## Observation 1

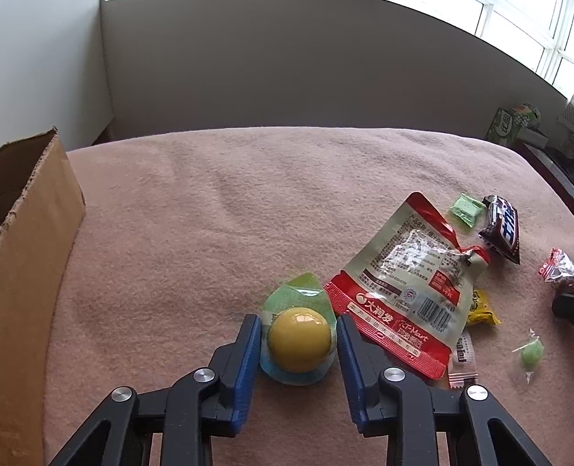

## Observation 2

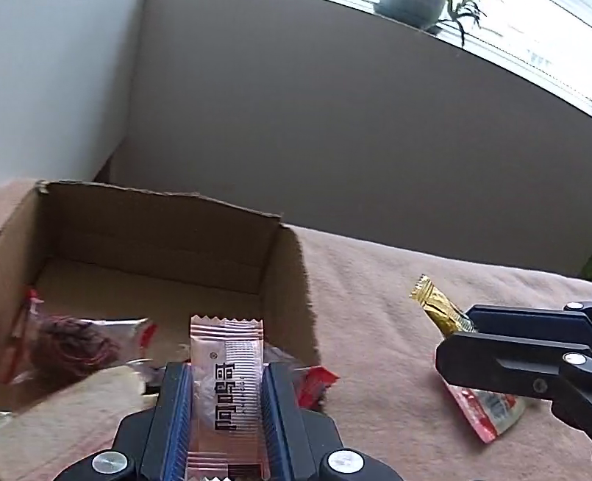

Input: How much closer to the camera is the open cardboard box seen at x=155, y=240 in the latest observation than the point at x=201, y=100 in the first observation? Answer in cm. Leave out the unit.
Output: 30.1
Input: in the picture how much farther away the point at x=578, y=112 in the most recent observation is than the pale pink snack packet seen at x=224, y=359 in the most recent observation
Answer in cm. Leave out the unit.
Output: 64.0
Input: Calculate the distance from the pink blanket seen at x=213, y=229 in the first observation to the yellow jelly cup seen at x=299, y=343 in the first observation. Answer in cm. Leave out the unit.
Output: 8.9
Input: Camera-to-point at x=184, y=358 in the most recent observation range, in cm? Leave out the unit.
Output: 24.7
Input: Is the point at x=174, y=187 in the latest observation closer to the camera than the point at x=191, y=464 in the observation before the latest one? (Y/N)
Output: N
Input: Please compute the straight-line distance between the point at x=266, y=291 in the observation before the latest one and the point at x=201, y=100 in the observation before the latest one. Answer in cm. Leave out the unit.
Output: 58.9
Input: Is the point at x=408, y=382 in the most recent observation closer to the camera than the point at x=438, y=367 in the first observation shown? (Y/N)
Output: N
